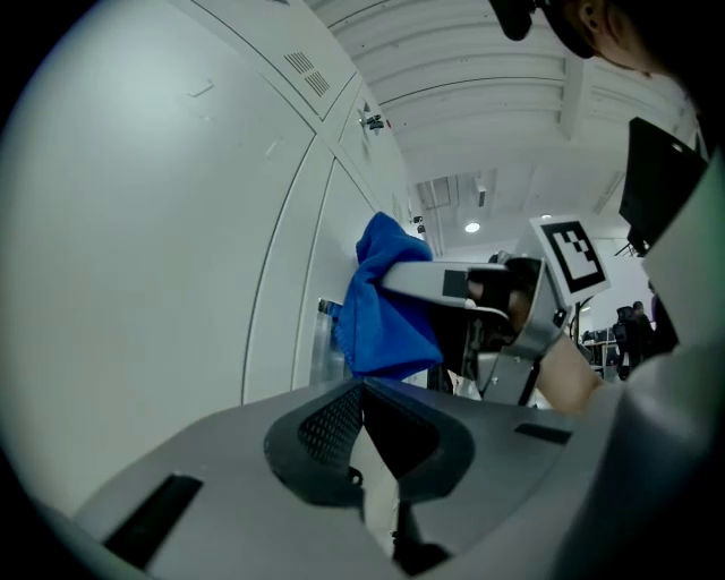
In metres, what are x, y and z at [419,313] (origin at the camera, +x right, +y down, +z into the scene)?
(0.048, 0.018, 0.137)

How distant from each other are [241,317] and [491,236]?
6.58 meters

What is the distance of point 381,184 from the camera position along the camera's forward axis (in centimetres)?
27.6

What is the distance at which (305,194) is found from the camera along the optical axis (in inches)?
4.49

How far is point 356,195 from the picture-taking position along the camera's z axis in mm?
186

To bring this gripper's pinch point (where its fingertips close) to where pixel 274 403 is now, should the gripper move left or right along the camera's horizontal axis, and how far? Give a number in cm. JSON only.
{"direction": "left", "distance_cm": 4.9}

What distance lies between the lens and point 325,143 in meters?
0.14

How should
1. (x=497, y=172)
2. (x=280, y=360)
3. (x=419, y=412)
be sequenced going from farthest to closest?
1. (x=497, y=172)
2. (x=280, y=360)
3. (x=419, y=412)

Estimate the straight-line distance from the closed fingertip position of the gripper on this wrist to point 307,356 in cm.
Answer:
4.5

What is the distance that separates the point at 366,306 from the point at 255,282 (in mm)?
75

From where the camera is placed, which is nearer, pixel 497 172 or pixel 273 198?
pixel 273 198

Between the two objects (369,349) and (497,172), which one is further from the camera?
(497,172)

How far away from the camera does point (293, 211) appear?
0.342 ft

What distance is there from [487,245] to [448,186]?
2615 mm

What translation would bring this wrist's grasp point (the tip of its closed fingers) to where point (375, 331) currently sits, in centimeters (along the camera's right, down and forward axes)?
(0.2, -2.5, 0.9)

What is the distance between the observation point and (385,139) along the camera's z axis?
36.0cm

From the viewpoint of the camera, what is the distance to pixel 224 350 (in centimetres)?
6.2

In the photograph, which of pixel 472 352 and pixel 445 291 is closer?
pixel 445 291

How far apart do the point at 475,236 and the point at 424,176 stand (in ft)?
15.95

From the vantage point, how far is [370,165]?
0.793 feet

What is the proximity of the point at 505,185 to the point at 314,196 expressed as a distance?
17.963ft

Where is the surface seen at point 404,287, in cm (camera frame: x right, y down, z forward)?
(3.3, -0.4, 12.8)

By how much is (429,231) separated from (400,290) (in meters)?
6.43

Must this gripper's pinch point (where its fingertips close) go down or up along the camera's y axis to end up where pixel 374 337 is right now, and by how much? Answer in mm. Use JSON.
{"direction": "up", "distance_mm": 21}

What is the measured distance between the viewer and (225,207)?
2.55 inches

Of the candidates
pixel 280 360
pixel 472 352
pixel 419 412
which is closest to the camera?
pixel 419 412

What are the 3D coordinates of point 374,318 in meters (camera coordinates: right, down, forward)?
(0.009, 0.019, 0.121)
